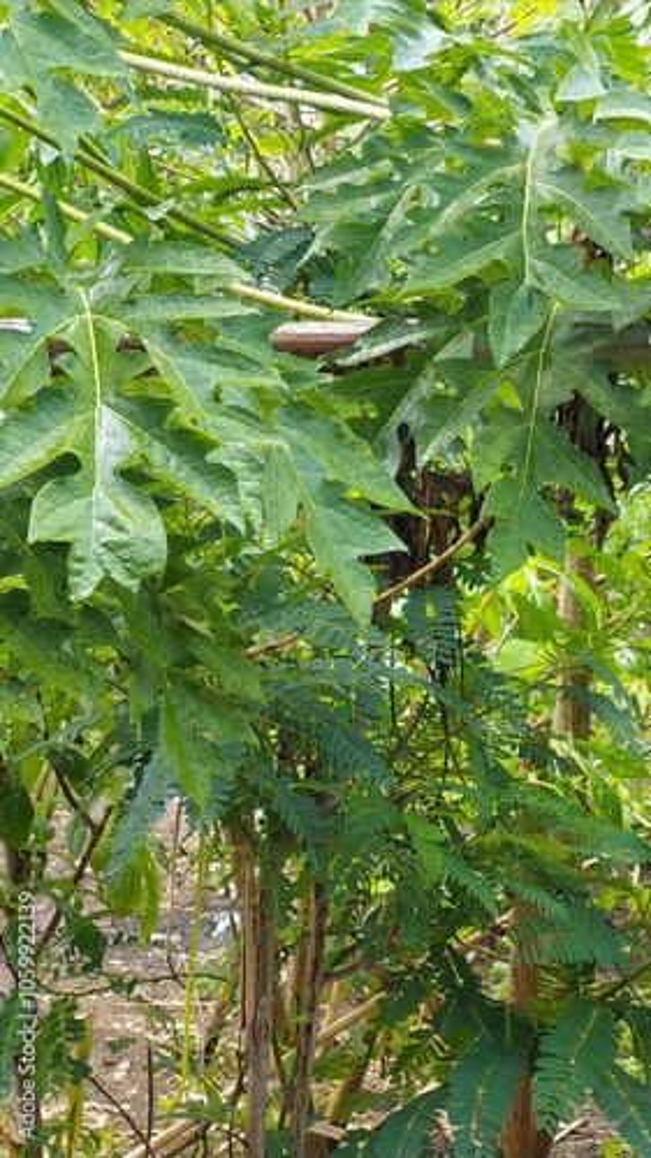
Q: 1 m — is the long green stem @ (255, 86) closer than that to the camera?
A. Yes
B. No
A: B.
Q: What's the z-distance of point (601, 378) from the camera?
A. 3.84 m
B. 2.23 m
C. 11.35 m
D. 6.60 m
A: B.
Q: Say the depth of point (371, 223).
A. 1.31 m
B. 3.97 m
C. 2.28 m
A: C.
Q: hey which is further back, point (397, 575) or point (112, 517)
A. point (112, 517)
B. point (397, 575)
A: B.
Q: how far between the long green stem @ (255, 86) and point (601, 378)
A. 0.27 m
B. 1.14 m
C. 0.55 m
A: C.
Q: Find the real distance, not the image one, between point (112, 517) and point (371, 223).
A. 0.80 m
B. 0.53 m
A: B.
